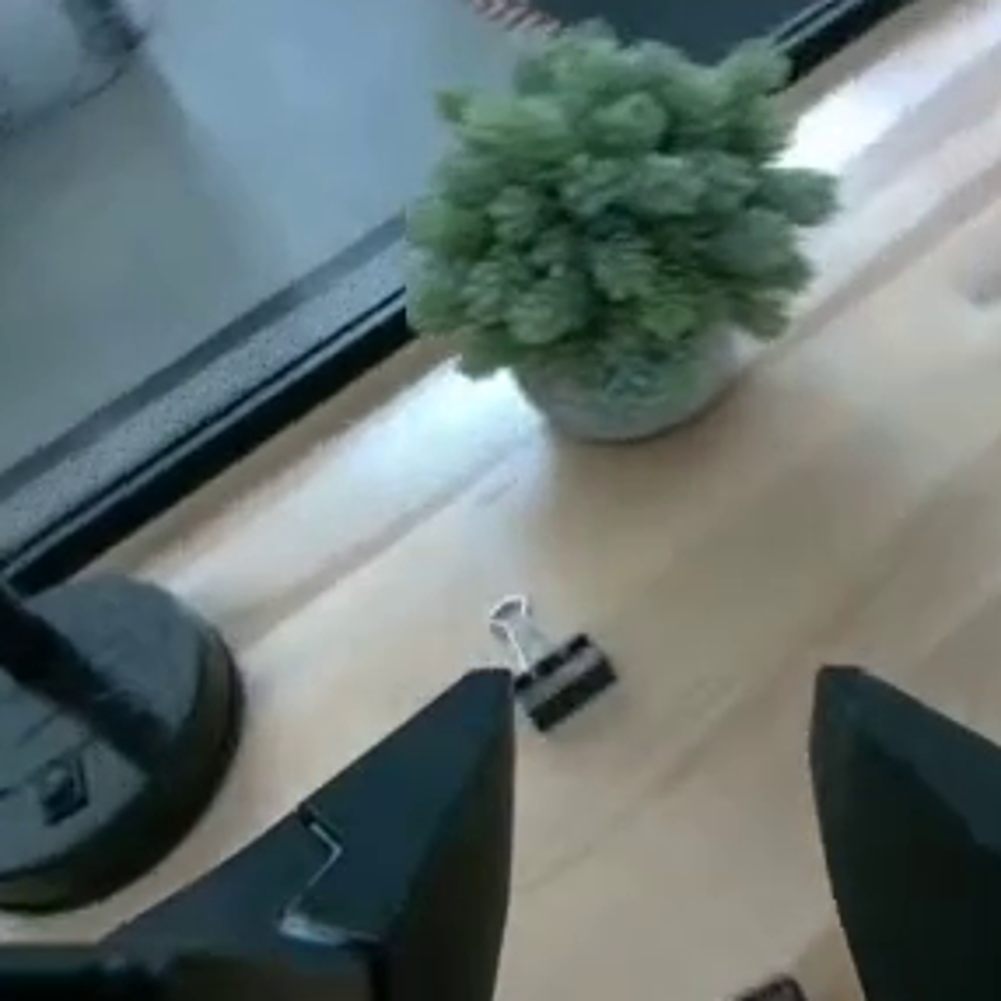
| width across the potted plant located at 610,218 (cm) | 14.0 |
